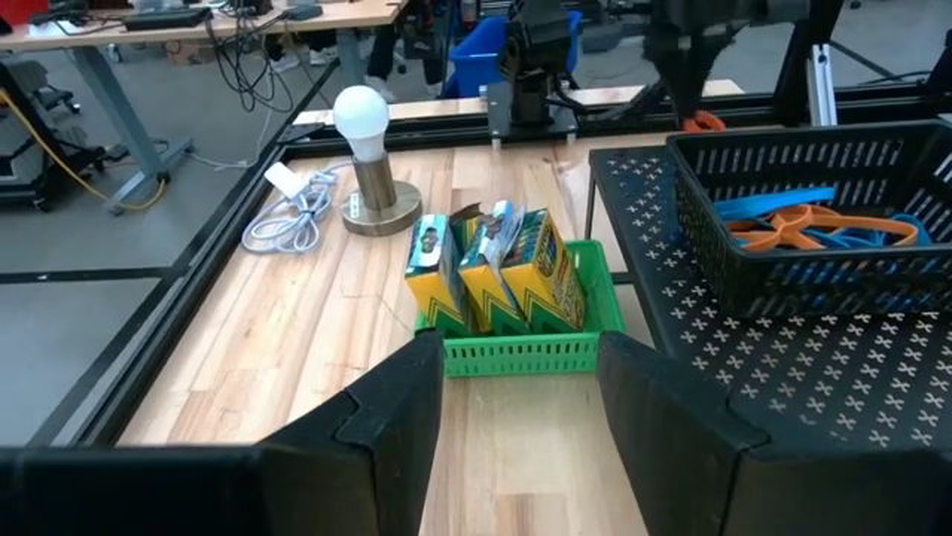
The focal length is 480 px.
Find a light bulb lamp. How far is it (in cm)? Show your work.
Pixel: (381, 209)
Opposite edges: (372, 90), (383, 236)
Size in pixels = sqrt((383 - 372)^2 + (236 - 90)^2) = 146 px
Real size: about 15.6 cm
Distance = focal length * real size / size in pixels = 480 * 15.6 / 146 = 51.3 cm
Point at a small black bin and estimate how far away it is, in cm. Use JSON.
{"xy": [884, 163], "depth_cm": 28.0}
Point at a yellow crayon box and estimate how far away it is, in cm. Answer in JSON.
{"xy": [540, 276], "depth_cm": 35.1}
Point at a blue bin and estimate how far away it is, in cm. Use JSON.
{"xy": [473, 54], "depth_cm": 181.8}
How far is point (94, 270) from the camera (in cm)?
196.6
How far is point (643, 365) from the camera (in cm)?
8.6
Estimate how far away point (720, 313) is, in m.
0.245
